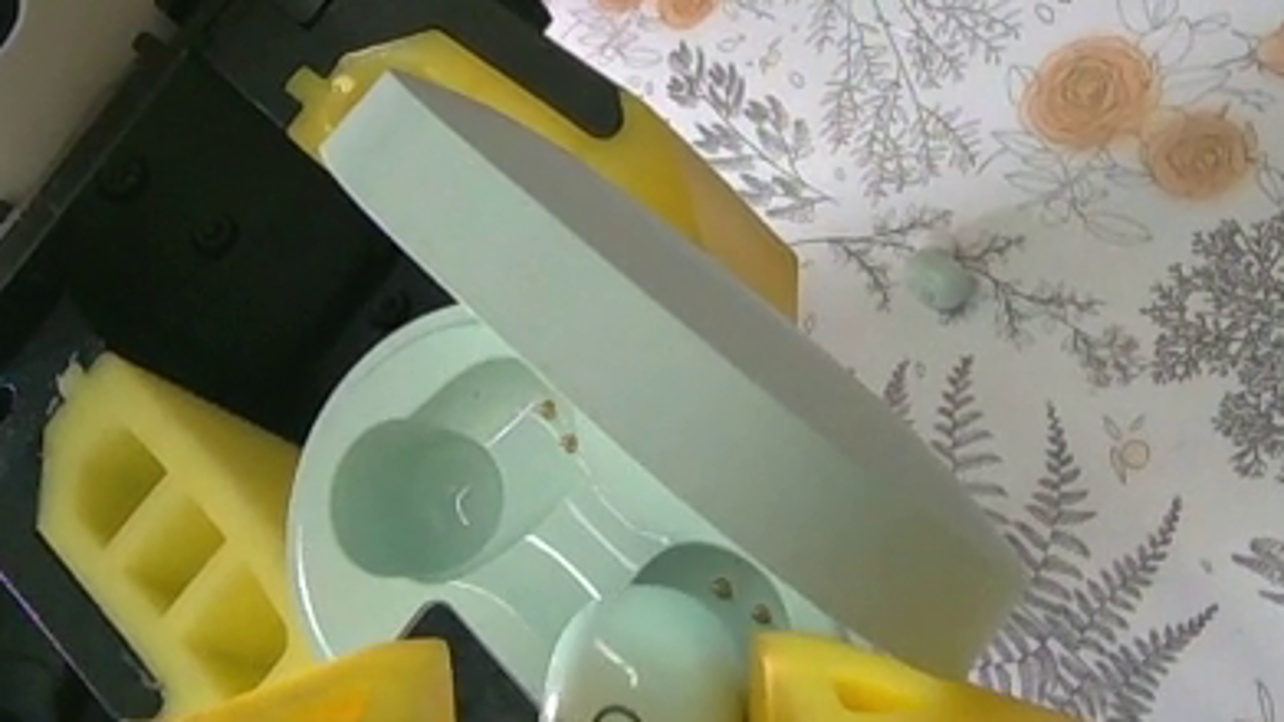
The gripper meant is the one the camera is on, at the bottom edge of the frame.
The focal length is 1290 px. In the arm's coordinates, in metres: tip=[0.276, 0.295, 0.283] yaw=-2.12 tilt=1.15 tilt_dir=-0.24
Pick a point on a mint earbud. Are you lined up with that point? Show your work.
Mint earbud: pixel (642, 710)
Where the gripper would land, going straight down: (611, 701)
Error right in the picture ≈ 0.002 m
Error up in the picture ≈ -0.001 m
Picture right, in the arm's axes = (cos(yaw), sin(yaw)) = (cos(-2.12), sin(-2.12)) = (-0.522, -0.853)
Picture up, in the arm's axes = (-sin(yaw), cos(yaw)) = (0.853, -0.522)
Move = error right · picture right + error up · picture up = 0.002 · (-0.522, -0.853) + (-0.001) · (0.853, -0.522) = (-0.002, -0.001) m
Goal = tip + move = (0.276, 0.295) + (-0.002, -0.001) = (0.274, 0.294) m
Length of the move = √((-0.002)² + (-0.001)²) = 0.002 m
Lined up (within 0.02 m)? 0.002 < 0.02, so yes
